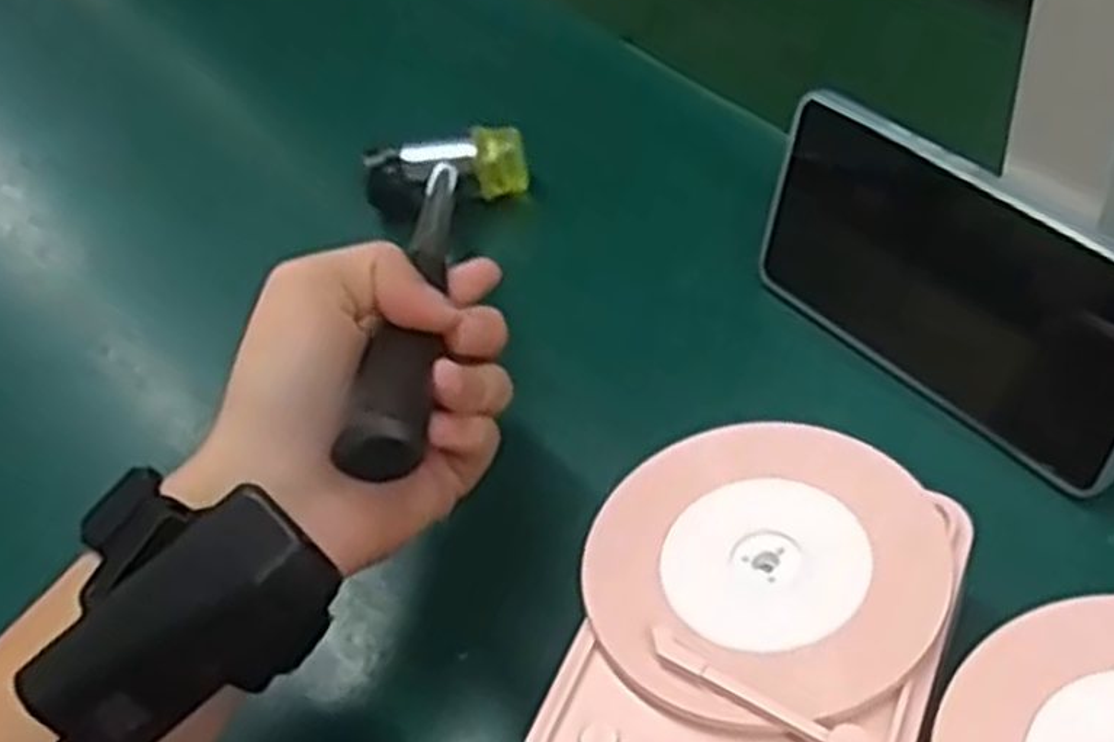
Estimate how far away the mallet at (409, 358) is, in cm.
39.7
